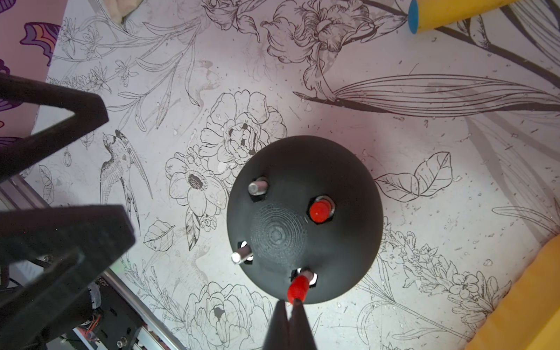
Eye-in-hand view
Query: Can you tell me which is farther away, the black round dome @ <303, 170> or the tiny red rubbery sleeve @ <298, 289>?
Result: the black round dome
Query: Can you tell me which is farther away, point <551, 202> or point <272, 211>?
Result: point <551, 202>
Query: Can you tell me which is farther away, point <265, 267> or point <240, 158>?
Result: point <240, 158>
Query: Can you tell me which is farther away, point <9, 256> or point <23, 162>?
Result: point <23, 162>
